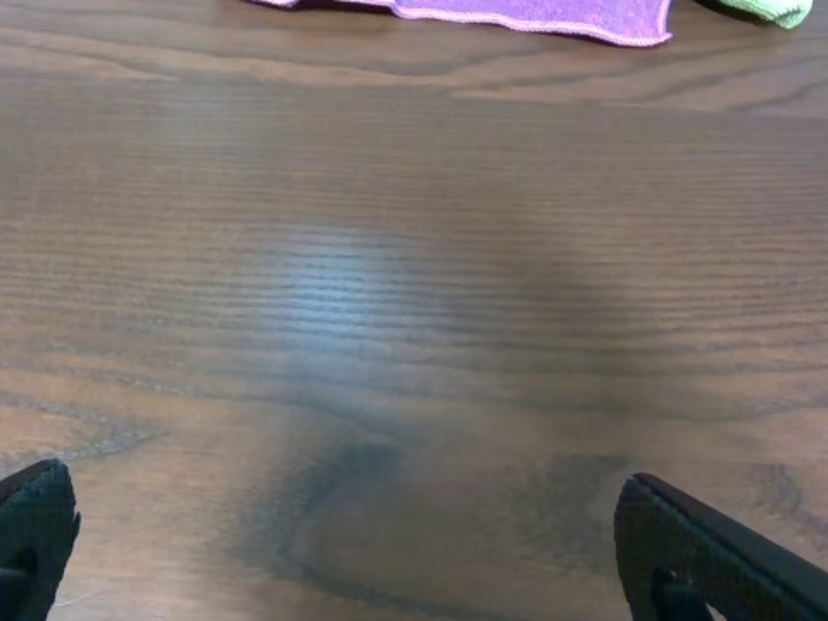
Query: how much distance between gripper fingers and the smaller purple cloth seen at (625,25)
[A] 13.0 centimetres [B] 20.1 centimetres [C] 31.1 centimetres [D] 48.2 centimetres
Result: [C]
